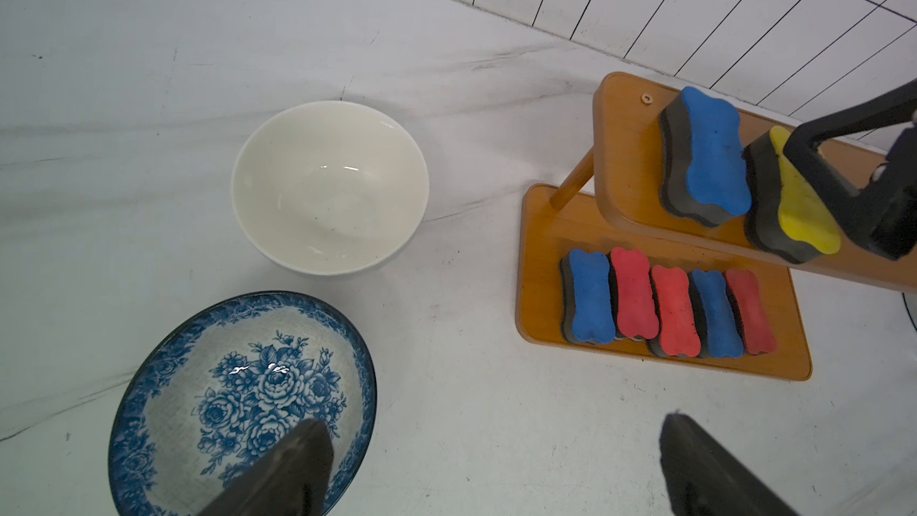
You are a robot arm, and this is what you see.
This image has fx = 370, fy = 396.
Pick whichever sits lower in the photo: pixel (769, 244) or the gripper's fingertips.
The gripper's fingertips.
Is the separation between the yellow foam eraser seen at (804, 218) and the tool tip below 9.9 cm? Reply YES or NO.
NO.
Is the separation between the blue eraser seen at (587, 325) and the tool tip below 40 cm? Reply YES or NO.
YES.
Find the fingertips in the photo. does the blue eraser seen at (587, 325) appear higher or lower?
Higher.
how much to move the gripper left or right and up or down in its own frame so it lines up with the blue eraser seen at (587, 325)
Right by 7.8 cm, down by 10.1 cm.
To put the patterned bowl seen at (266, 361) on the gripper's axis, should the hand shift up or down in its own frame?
Down.
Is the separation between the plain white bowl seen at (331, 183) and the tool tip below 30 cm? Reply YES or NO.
YES.
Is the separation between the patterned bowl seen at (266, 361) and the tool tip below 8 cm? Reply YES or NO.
NO.
